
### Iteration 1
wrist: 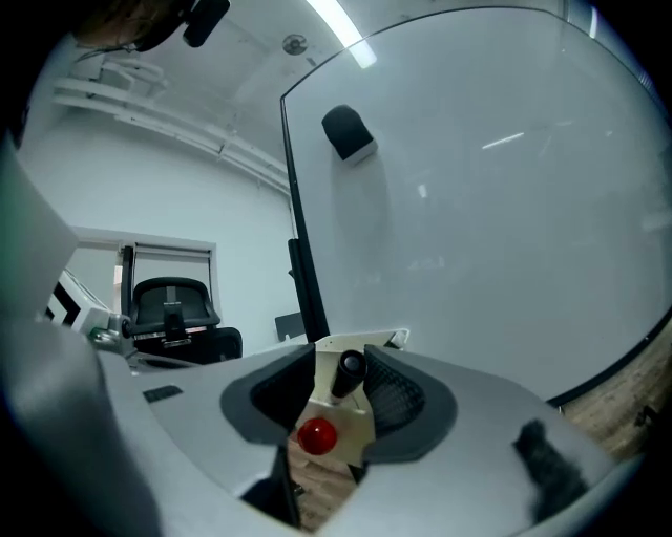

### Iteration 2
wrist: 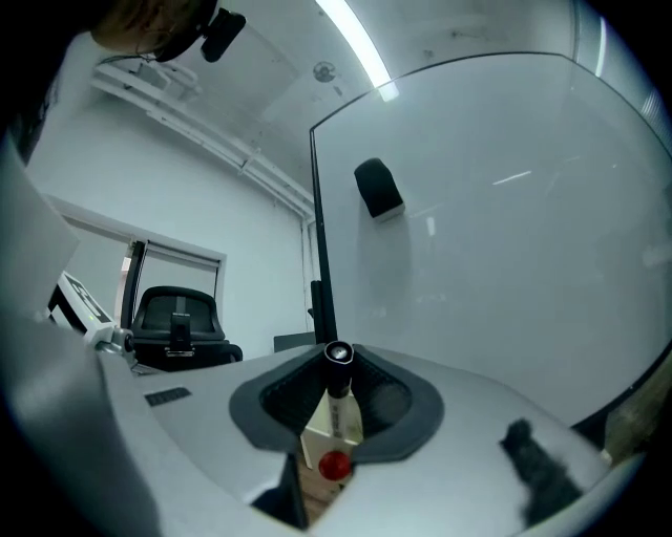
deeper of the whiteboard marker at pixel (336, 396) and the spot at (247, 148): spot at (247, 148)
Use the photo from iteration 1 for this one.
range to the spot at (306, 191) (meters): 0.26
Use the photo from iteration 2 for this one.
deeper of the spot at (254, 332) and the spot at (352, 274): spot at (254, 332)
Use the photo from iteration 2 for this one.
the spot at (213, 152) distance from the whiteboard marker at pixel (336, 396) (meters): 2.26
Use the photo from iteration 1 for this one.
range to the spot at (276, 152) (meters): 2.18
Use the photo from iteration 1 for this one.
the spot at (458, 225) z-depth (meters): 0.14
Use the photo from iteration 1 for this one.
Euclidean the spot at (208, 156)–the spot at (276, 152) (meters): 1.15
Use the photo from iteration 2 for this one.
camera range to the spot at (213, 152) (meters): 1.24
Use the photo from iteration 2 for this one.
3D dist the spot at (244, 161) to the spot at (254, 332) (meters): 1.88
